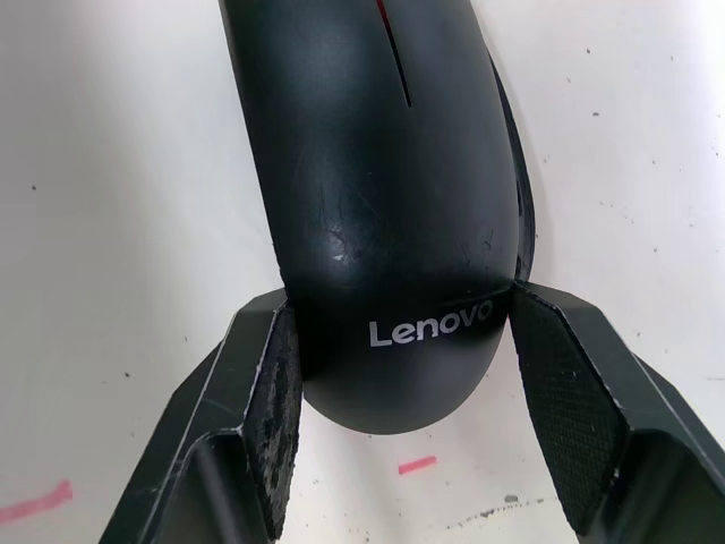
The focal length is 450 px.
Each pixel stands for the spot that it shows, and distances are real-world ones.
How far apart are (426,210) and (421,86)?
2.4 centimetres

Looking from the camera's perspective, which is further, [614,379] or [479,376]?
[479,376]

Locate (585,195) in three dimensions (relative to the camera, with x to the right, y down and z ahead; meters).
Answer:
(0.065, -0.021, 0.124)

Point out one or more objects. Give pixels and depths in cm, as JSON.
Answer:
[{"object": "glossy black oval mouse", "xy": [385, 193], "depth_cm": 8.1}]

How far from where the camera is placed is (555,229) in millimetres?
123

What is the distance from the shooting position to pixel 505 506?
0.12 metres

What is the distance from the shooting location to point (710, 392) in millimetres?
133

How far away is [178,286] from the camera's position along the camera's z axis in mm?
108

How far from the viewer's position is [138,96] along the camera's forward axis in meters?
0.11

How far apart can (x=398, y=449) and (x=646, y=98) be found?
0.12m

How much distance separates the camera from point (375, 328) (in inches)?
3.23

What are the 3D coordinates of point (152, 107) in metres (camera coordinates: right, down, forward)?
(-0.050, -0.040, 0.106)

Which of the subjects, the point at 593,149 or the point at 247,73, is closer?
the point at 247,73

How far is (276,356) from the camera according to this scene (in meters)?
0.07

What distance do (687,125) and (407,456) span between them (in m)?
0.13

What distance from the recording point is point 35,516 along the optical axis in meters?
0.10

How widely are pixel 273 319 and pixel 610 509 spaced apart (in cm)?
5.8

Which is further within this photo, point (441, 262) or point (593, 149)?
point (593, 149)
